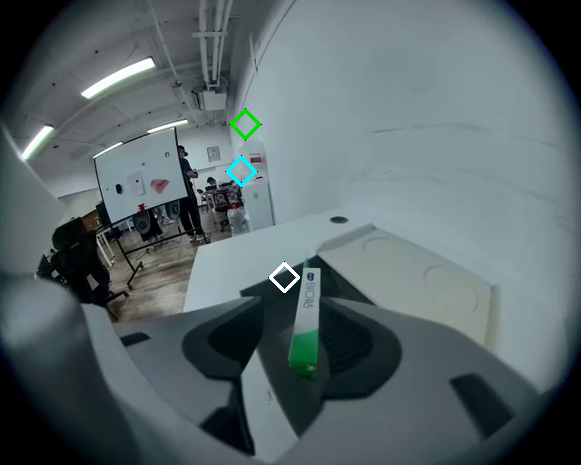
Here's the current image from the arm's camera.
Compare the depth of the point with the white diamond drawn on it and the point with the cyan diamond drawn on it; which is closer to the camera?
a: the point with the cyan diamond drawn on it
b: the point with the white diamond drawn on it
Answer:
b
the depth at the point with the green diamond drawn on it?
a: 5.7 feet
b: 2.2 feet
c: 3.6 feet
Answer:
a
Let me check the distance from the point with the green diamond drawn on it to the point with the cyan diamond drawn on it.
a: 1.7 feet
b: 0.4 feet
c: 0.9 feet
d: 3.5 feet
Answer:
d
